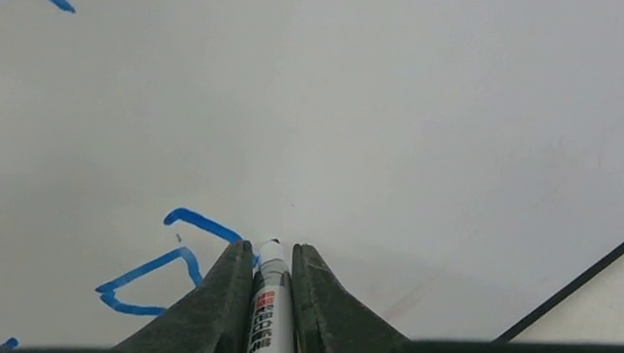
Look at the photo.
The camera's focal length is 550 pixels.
The spot at pixel 122,187 is at a depth of 158 mm.
The spot at pixel 384,62 is at a depth of 175 mm.
The spot at pixel 10,127 is at a depth of 140 mm.
The spot at pixel 8,156 is at a depth of 142 mm.
The spot at pixel 201,330 is at a depth of 84 mm.
The spot at pixel 215,61 is at a depth of 154 mm.
